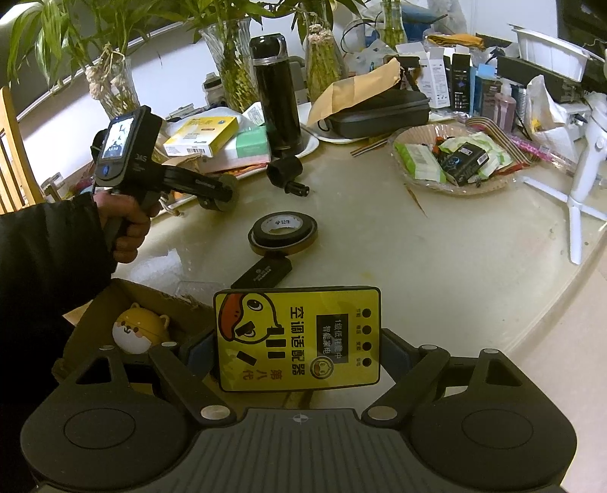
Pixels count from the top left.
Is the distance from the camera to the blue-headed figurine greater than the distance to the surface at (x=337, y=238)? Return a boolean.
I don't see the blue-headed figurine anywhere in the frame.
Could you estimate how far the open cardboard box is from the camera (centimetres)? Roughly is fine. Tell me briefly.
The open cardboard box appears at a camera distance of 24 cm.
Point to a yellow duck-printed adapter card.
(x=297, y=339)
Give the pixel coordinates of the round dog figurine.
(x=140, y=328)
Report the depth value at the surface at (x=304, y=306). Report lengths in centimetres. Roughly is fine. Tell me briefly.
The z-distance from the camera to the surface at (x=304, y=306) is 12 cm.
